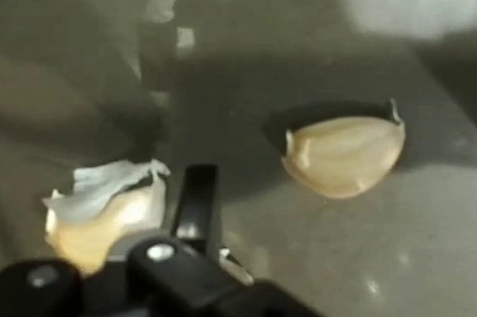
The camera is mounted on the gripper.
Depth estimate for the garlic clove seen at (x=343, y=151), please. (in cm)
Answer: 16.9 centimetres.
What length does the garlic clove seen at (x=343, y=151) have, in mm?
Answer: 31 millimetres.
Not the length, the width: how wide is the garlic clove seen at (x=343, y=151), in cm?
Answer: 2.1 centimetres.
